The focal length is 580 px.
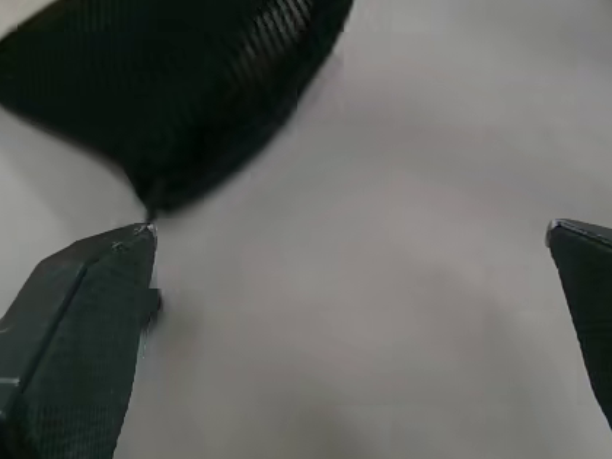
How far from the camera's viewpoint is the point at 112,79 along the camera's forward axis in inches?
7.34

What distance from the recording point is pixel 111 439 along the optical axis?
0.257 ft

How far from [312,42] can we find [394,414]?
0.120 metres

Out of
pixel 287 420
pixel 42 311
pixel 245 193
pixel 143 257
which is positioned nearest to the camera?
pixel 42 311

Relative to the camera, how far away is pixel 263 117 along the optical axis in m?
0.178

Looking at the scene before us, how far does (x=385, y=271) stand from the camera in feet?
0.466

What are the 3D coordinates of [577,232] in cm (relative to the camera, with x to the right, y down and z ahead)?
(4.4, 0.0, 9.3)

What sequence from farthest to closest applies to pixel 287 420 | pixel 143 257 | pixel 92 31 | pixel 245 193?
pixel 92 31 > pixel 245 193 > pixel 287 420 > pixel 143 257

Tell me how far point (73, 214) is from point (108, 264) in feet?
0.327

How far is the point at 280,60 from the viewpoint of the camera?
17.7 cm

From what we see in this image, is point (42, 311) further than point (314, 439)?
No

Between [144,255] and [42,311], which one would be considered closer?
[42,311]

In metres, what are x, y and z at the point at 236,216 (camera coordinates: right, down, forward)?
(-0.020, -0.004, 0.165)

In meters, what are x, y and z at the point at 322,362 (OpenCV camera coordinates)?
(0.004, 0.029, 0.127)

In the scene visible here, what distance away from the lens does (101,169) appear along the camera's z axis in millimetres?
182

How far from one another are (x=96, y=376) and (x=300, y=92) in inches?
5.31

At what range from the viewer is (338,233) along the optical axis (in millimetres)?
155

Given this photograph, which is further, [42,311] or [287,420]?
[287,420]

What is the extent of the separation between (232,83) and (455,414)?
0.113 m

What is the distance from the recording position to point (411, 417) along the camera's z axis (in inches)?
4.38

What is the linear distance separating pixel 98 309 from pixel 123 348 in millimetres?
11

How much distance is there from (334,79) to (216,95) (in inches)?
2.13

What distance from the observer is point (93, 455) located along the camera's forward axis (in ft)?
0.236
